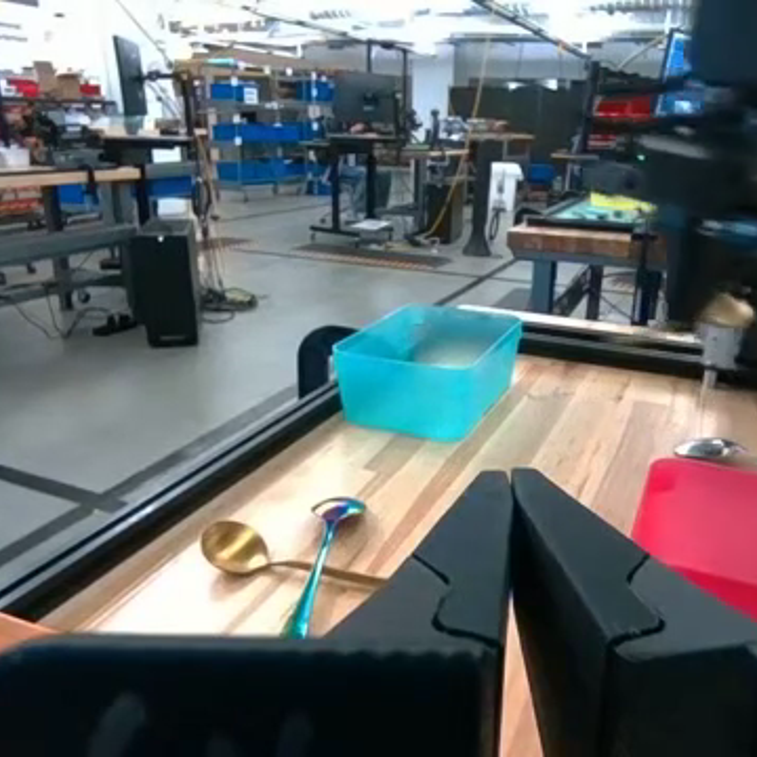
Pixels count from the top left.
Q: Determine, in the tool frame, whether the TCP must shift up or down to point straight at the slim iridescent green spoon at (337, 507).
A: down
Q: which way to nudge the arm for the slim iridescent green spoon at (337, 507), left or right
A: left
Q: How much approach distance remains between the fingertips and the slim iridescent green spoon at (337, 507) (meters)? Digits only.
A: 0.29
